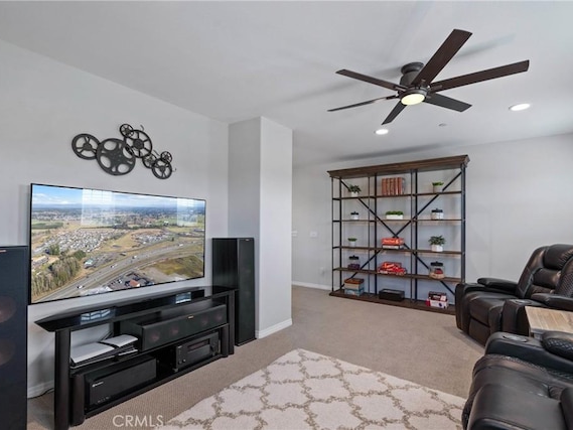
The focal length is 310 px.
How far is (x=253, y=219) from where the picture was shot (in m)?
3.59

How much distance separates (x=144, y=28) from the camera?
2010mm

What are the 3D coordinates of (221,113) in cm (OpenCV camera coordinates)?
(-73, -115, 348)

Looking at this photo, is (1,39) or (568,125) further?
(568,125)

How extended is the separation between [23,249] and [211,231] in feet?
6.23

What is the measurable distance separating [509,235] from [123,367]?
5.08 metres

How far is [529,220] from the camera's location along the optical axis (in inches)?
173

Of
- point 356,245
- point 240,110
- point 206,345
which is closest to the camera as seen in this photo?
point 206,345

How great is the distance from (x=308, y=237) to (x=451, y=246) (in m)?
2.68

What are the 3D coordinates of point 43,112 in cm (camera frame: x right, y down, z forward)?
(-183, -78, 236)

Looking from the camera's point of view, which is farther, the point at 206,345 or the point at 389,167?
the point at 389,167

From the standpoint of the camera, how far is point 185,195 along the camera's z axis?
336 centimetres

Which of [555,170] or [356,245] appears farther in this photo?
[356,245]

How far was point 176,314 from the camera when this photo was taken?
8.91 feet

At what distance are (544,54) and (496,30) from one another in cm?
60

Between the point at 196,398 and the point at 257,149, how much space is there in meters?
2.50

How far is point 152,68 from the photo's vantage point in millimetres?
2526

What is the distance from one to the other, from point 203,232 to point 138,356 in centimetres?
140

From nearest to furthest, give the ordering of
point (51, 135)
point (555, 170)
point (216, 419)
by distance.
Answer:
1. point (216, 419)
2. point (51, 135)
3. point (555, 170)

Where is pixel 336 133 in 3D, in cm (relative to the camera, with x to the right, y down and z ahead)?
(69, -112, 424)

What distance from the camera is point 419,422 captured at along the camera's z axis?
1.98 metres

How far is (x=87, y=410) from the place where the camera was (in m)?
2.06

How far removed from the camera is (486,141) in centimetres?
462
